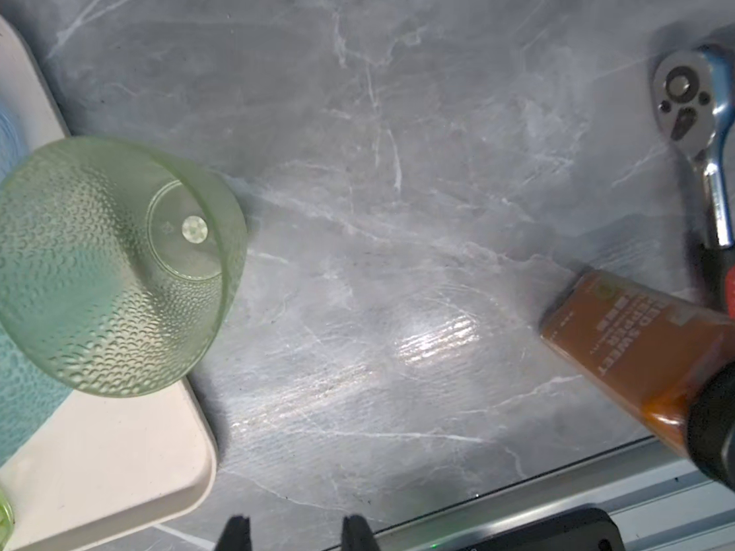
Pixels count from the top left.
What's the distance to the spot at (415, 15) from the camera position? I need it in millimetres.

210 millimetres

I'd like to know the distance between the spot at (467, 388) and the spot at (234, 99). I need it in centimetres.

18.5 centimetres

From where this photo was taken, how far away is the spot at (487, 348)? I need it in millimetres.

247 millimetres

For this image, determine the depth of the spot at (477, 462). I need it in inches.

10.3 inches

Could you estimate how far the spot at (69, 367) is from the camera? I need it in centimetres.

13.4 centimetres

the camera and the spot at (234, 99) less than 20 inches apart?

Yes

